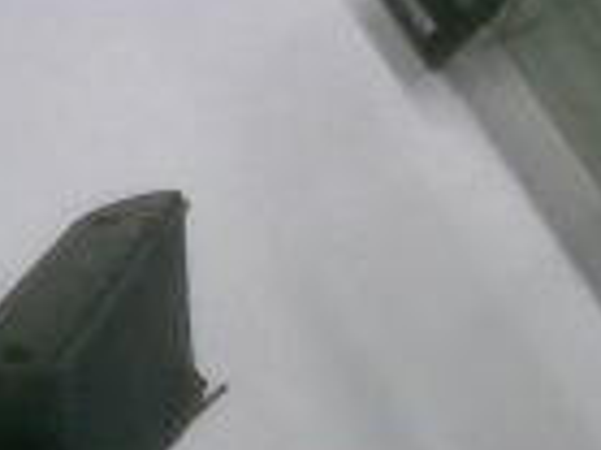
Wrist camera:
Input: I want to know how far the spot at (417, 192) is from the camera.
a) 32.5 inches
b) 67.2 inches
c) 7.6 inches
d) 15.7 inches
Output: c) 7.6 inches
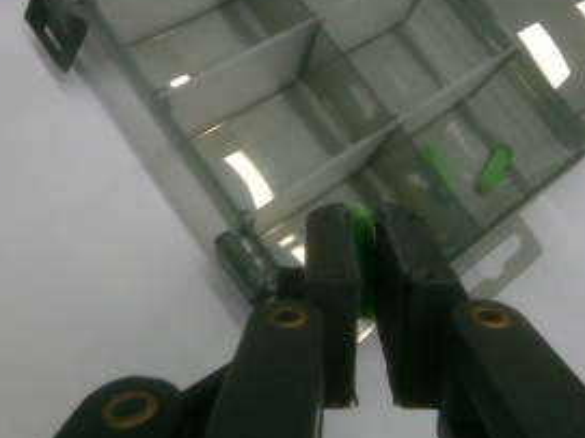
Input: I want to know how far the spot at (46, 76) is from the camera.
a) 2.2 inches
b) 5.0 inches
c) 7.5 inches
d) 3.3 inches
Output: c) 7.5 inches
